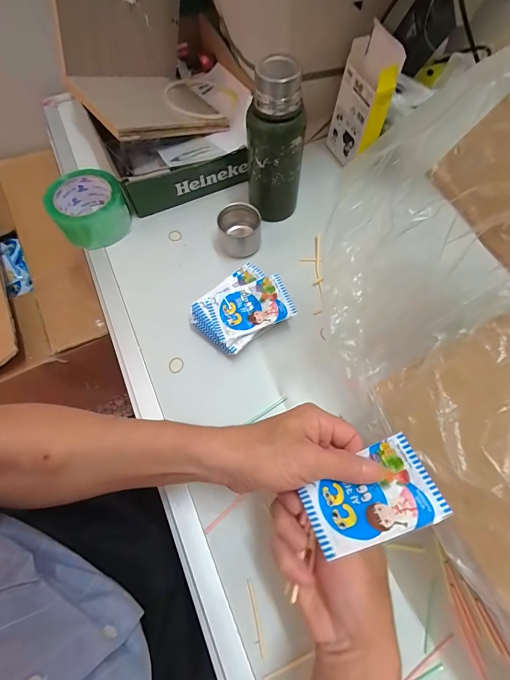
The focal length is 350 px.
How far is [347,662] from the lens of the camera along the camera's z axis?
23.6 centimetres

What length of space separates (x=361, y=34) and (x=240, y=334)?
48.1 cm

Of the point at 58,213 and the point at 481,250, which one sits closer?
the point at 481,250

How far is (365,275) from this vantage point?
29.4 cm

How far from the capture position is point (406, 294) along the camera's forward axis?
0.293 meters

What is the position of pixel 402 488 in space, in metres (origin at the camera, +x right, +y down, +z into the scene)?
(0.117, 0.118, 0.276)

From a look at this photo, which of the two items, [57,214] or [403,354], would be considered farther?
[57,214]

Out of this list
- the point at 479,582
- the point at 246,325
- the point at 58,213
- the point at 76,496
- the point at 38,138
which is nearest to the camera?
the point at 479,582

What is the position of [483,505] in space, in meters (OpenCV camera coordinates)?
(0.163, 0.118, 0.249)

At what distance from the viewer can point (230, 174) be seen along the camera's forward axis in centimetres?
54.9

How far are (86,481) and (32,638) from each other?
0.328ft

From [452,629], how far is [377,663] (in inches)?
6.22

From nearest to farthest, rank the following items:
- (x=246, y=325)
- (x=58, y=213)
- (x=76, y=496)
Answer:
(x=76, y=496) < (x=246, y=325) < (x=58, y=213)

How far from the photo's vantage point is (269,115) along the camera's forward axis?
416 millimetres

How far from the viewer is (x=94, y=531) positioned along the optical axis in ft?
1.420

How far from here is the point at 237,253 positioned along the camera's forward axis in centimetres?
48.8

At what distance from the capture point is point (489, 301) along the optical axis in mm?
259

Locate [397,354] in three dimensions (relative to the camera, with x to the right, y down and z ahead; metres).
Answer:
(0.128, 0.013, 0.313)

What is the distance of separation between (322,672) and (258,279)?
1.271 ft

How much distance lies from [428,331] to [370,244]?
90 mm

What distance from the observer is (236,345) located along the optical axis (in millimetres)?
435

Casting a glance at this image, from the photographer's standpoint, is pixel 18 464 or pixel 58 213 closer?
pixel 18 464

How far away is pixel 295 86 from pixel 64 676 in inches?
21.47
